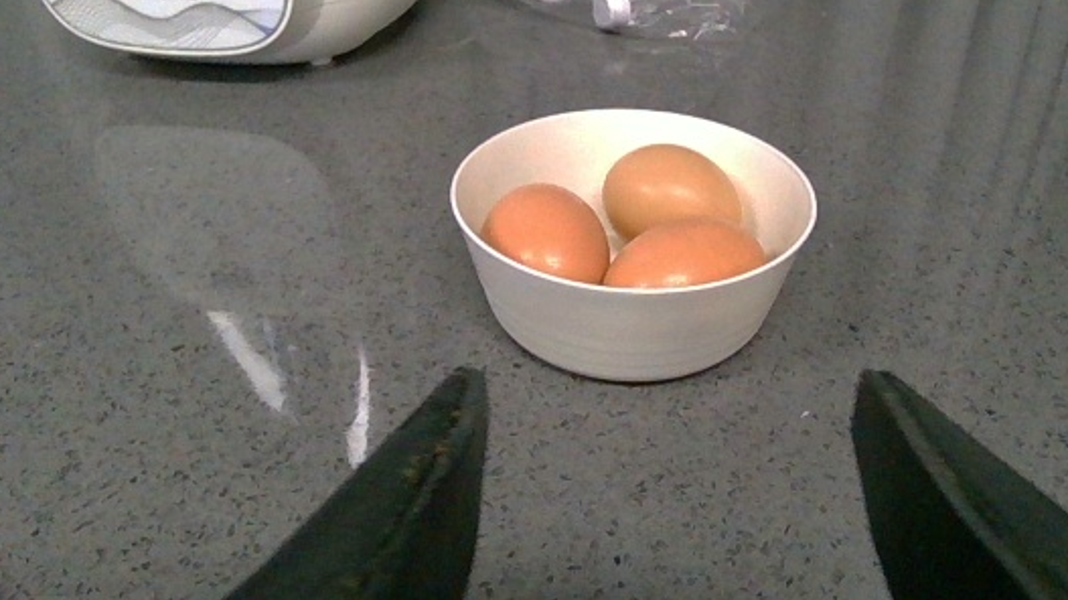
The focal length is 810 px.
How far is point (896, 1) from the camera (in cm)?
63.2
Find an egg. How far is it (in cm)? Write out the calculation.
Position in the image: (542, 226)
Edges: (498, 203), (608, 258)
Size in pixels = √((608 - 498)² + (258 - 203)²) = 123 px
Actual size ≈ 4.2 cm
Depth = focal length × actual size / size in pixels = 810 × 4.2 / 123 = 27.7 cm
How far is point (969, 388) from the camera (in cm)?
25.6
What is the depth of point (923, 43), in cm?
54.3
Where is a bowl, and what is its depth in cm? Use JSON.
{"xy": [592, 331], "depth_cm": 23.3}
